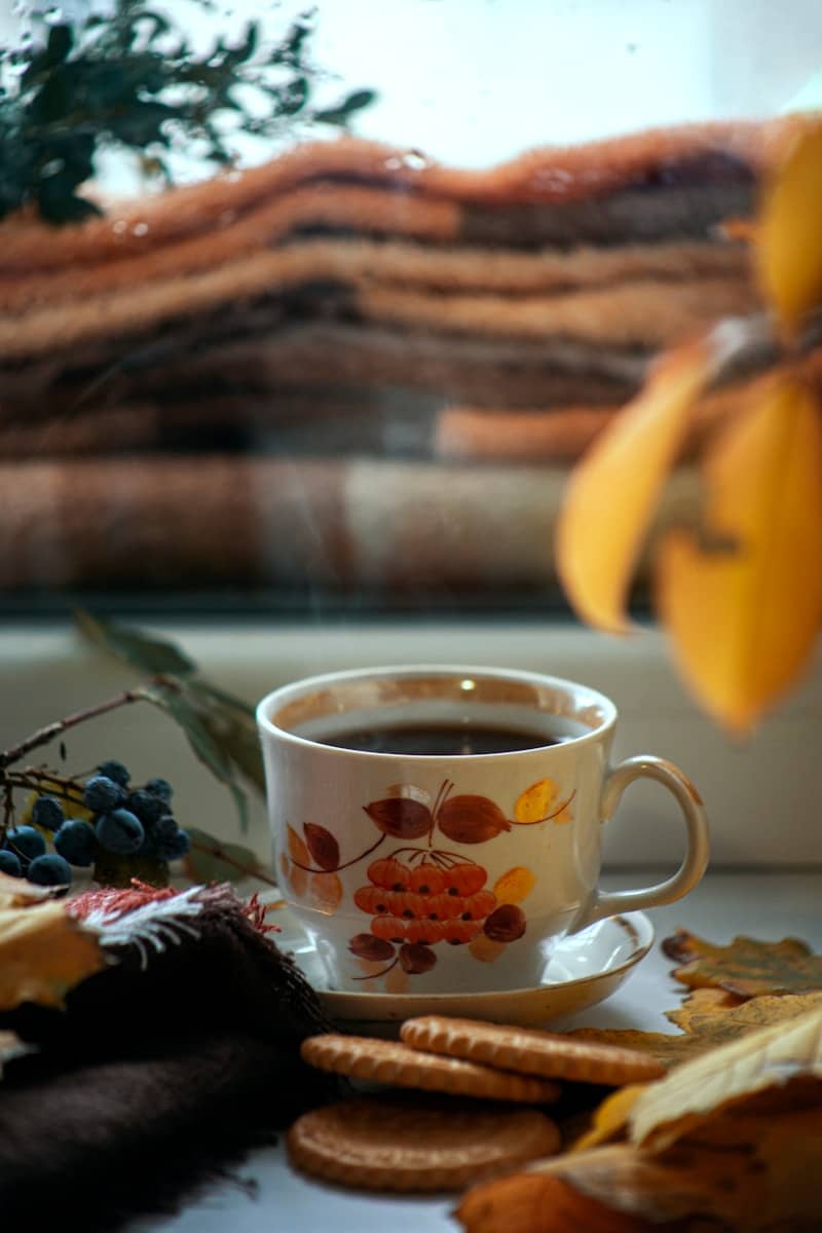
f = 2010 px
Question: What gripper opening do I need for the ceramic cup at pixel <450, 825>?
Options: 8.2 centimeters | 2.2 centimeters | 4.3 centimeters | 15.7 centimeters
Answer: 8.2 centimeters

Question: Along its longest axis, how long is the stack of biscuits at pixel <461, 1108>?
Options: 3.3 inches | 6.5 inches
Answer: 3.3 inches

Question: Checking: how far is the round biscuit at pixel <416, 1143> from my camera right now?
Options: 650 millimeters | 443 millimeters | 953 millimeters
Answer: 443 millimeters

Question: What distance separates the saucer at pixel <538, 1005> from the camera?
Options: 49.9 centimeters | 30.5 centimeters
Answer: 49.9 centimeters

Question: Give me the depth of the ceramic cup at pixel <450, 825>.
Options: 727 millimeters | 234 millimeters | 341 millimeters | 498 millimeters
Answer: 498 millimeters

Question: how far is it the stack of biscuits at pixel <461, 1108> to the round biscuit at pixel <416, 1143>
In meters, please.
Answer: 0.018 meters

